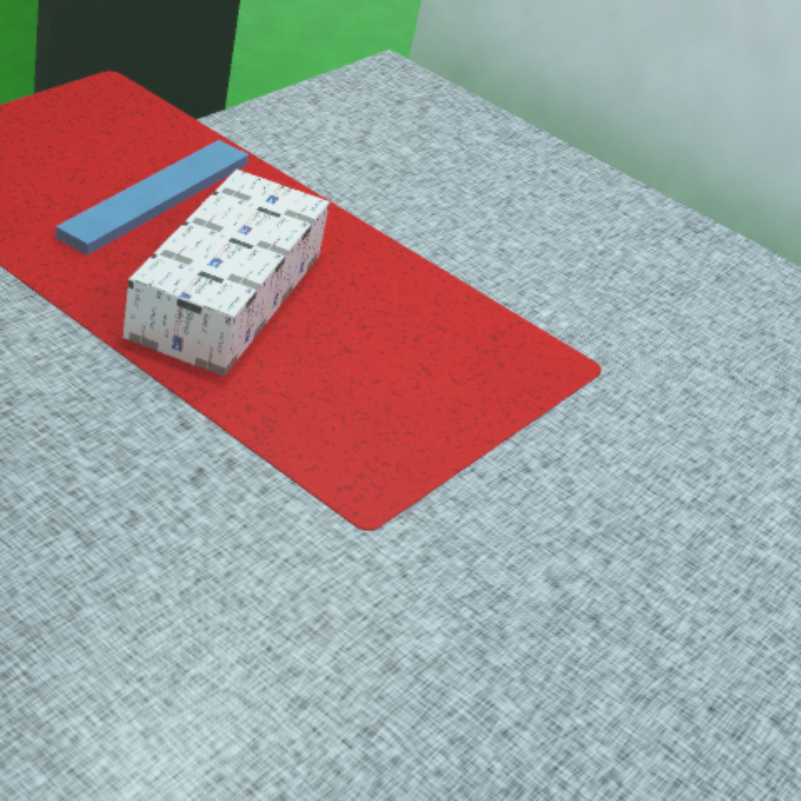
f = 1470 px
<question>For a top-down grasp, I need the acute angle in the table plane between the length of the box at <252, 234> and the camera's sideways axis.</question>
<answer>71 deg</answer>
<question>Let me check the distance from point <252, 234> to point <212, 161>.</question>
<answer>0.181 metres</answer>
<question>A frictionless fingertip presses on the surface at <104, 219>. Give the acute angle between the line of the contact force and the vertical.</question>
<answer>0 deg</answer>
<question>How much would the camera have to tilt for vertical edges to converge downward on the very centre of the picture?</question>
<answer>53 deg</answer>
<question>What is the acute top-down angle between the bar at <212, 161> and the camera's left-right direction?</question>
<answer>58 deg</answer>
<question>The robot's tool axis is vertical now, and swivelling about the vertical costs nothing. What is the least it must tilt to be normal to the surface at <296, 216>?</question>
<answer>0 deg</answer>
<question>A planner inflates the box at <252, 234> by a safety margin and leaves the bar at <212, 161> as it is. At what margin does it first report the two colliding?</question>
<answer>0.047 metres</answer>
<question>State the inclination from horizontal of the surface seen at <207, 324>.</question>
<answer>90 deg</answer>
